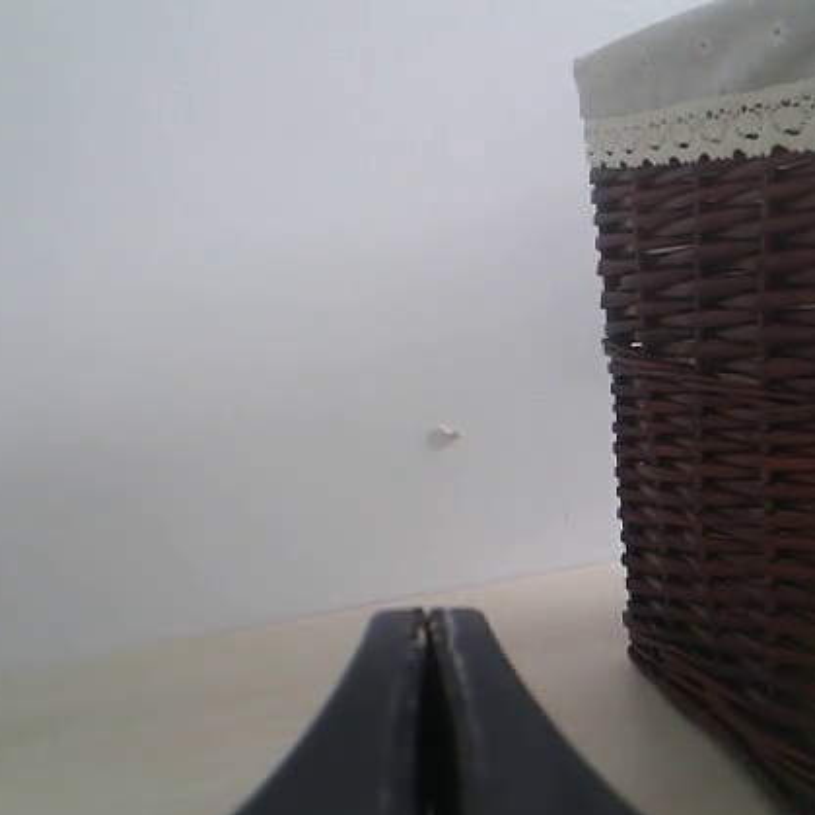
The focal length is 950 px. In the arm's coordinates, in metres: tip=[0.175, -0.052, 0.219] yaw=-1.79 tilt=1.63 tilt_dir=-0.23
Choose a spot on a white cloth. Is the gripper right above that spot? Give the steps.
White cloth: pixel (726, 78)
Spot straight below the gripper: below the image
Offset right in the image ≈ 0.139 m
Offset up in the image ≈ 0.333 m
Image right, in the arm's axes = (cos(yaw), sin(yaw)) = (cos(-1.79), sin(-1.79)) = (-0.217, -0.976)
Image up, in the arm's axes = (-sin(yaw), cos(yaw)) = (0.976, -0.217)
Move = offset right · image right + offset up · image up = 0.139 · (-0.217, -0.976) + 0.333 · (0.976, -0.217) = (0.295, -0.208) m
New position = tip + move = (0.175, -0.052) + (0.295, -0.208) = (0.470, -0.260) m
Distance to move = √(0.295² + (-0.208)²) = 0.361 m
Lined up (within 0.02 m)? 0.361 ≥ 0.02, so no
